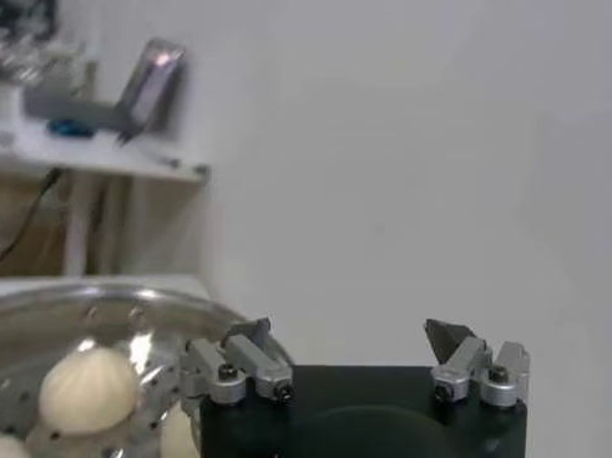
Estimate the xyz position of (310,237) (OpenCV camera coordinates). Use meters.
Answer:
(0.008, 0.012, 0.599)

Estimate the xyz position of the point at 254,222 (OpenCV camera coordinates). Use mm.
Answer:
(-91, -12, 744)

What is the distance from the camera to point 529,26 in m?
0.35

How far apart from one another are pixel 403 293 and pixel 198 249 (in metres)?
0.63

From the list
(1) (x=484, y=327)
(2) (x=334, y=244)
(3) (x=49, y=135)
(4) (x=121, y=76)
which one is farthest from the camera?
(4) (x=121, y=76)

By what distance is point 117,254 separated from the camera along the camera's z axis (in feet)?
5.38

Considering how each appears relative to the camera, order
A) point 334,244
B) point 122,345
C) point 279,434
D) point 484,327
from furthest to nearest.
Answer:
1. point 334,244
2. point 122,345
3. point 484,327
4. point 279,434

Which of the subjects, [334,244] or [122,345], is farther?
[334,244]

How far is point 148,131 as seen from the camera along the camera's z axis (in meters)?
1.12

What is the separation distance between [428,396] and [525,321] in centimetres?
23.5

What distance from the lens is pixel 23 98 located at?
1047 mm

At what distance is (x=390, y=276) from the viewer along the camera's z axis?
18.25 inches

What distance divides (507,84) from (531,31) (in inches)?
1.82

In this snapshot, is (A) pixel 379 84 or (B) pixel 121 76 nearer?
(A) pixel 379 84

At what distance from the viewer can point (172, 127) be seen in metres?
1.18

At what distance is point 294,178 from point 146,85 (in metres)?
0.72

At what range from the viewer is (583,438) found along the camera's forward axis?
0.29m

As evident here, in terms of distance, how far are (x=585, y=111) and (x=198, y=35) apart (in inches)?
38.73

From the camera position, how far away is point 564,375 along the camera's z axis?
30.5 centimetres

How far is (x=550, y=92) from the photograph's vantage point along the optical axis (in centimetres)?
32.8

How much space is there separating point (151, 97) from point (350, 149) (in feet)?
2.56

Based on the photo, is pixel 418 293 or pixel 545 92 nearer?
pixel 545 92

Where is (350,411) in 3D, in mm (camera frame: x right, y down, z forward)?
(15, 60, 133)
